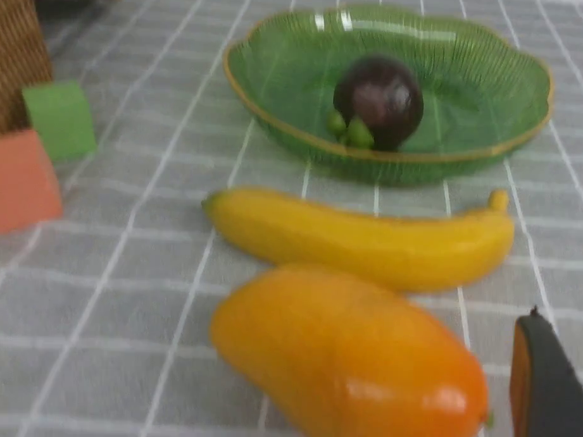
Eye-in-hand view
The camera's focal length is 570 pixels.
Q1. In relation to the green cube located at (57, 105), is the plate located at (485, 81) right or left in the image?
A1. Right

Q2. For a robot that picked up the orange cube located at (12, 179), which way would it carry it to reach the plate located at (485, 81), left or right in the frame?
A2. Right

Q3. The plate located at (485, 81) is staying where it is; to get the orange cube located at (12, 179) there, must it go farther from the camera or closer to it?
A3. Farther

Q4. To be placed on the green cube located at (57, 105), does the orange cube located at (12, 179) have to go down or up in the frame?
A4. Up

